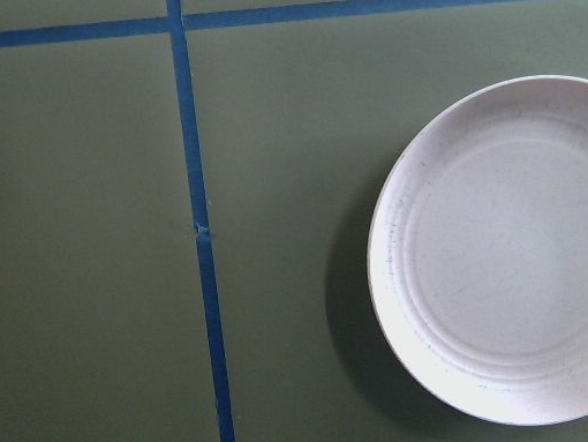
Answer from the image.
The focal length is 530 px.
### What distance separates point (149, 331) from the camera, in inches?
13.6 in

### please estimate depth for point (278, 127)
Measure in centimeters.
34.3 cm

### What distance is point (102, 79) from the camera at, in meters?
0.327 m

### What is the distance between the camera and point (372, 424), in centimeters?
37.0 cm

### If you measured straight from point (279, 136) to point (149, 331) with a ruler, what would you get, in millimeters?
152 mm

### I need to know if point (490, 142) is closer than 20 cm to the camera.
no

